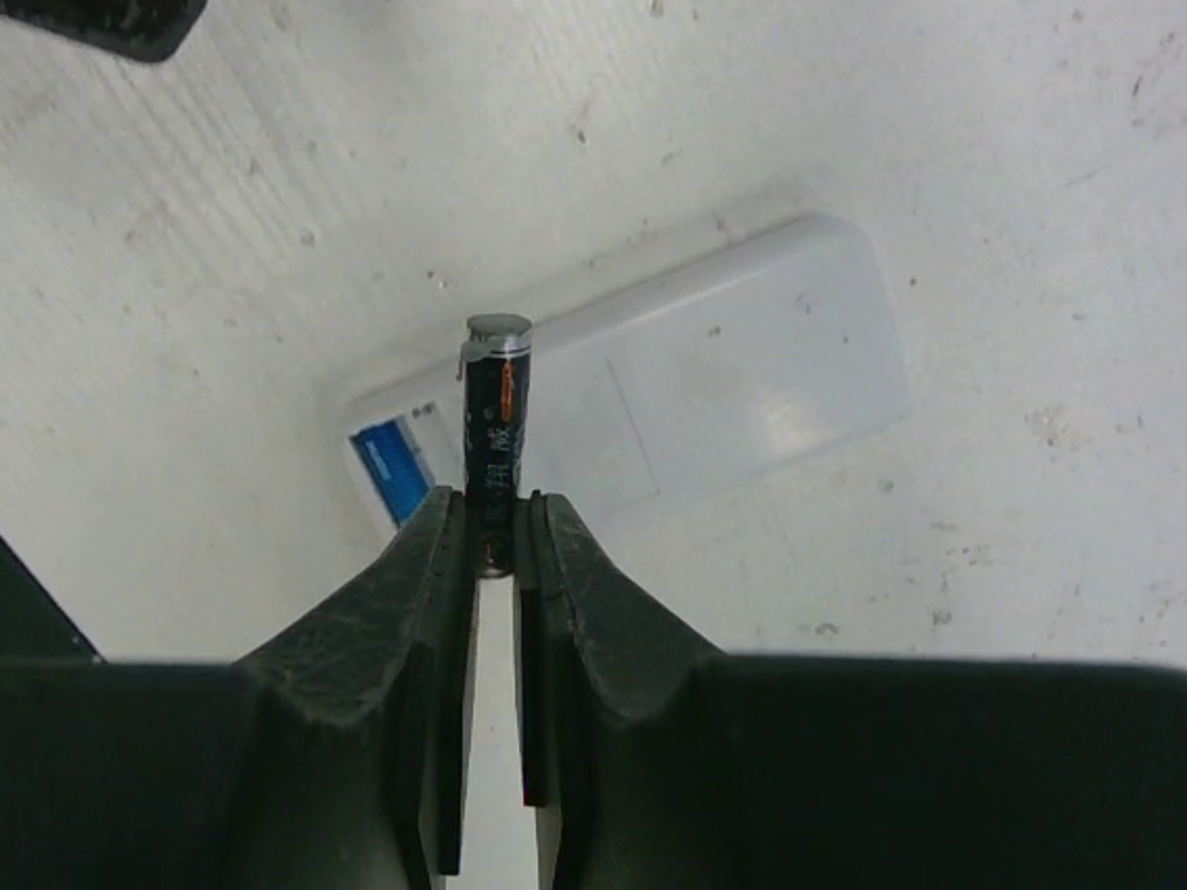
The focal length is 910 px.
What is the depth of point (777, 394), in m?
0.21
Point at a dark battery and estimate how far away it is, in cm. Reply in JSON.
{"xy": [497, 348], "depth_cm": 13.0}
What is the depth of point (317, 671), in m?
0.07
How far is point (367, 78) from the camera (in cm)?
19.8
